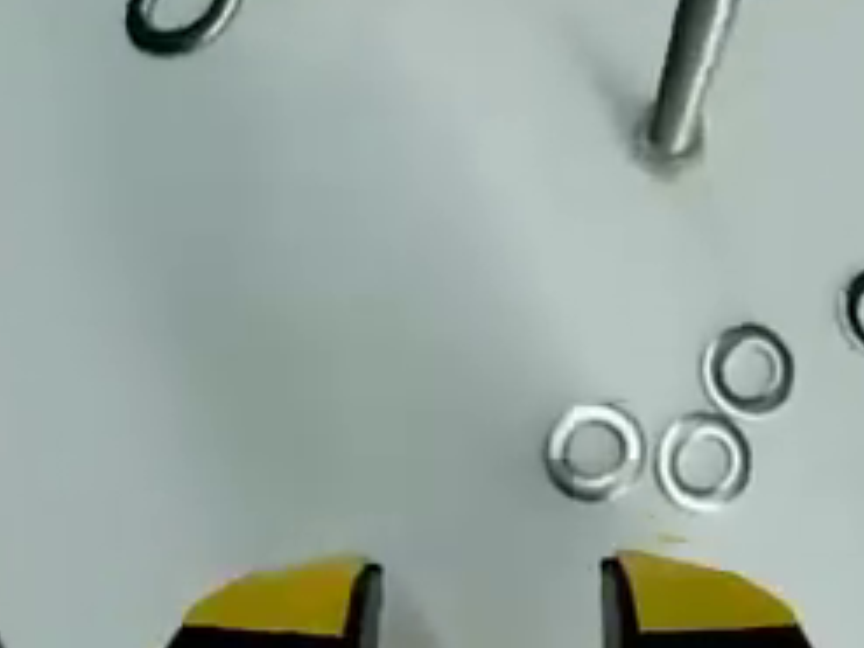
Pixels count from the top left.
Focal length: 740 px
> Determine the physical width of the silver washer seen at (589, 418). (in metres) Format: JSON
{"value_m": 0.019}
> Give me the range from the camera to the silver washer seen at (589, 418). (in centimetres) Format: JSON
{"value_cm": 14.0}
